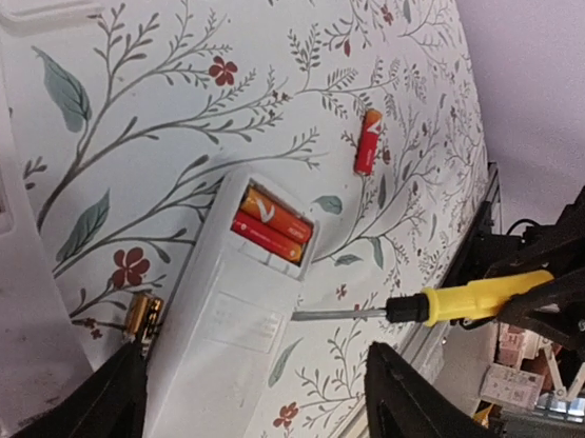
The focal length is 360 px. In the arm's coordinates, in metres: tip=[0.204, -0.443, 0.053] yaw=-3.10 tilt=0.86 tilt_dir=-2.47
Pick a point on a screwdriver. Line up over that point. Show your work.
Screwdriver: at (476, 300)
Where the gripper would land: (195, 330)
Offset right in the image ≈ 0.109 m
Offset up in the image ≈ -0.005 m, after correcting for the viewing angle (in raw pixels, the point is above the landing spot)
Image right, in the arm's axes = (cos(yaw), sin(yaw)) = (cos(-3.10), sin(-3.10)) = (-0.999, -0.042)
Image up, in the arm's axes = (-sin(yaw), cos(yaw)) = (0.042, -0.999)
Move = offset right * image right + offset up * image up = 0.109 * (-0.999, -0.042) + (-0.005) * (0.042, -0.999) = (-0.109, 0.000) m
New position = tip + move = (0.204, -0.443) + (-0.109, 0.000) = (0.095, -0.443) m
Distance to move = sqrt((-0.109)^2 + 0.000^2) = 0.109 m
Lined up already (within 0.02 m)? 0.109 >= 0.02, so no
